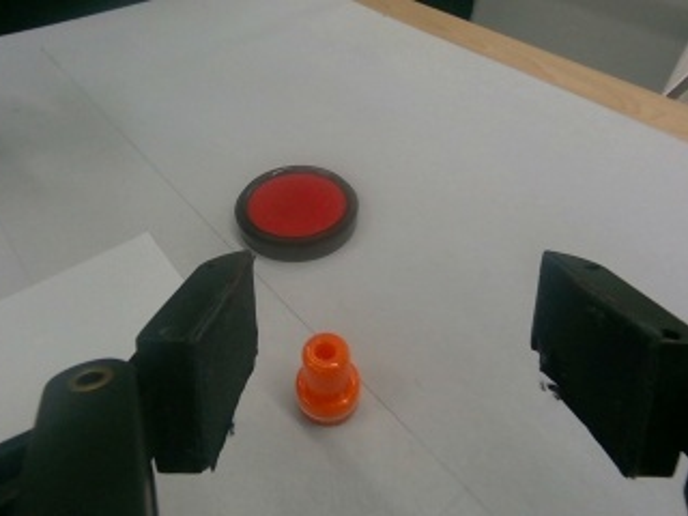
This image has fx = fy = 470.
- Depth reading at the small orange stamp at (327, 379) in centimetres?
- The camera's distance to the small orange stamp at (327, 379) comes out to 17.1 centimetres.
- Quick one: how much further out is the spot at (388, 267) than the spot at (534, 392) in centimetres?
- Depth-wise, the spot at (388, 267) exceeds the spot at (534, 392) by 5.0 centimetres.
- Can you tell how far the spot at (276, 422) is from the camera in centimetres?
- The spot at (276, 422) lies at roughly 19.3 centimetres from the camera.
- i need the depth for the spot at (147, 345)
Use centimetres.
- The z-distance from the camera to the spot at (147, 345) is 6.8 centimetres.
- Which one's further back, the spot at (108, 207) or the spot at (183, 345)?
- Between the spot at (108, 207) and the spot at (183, 345), the one lying at greater depth is the spot at (108, 207).
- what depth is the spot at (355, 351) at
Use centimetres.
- The camera sees the spot at (355, 351) at a depth of 21.5 centimetres.
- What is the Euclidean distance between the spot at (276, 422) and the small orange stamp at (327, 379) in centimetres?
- A straight line from the spot at (276, 422) to the small orange stamp at (327, 379) would be 3.8 centimetres long.
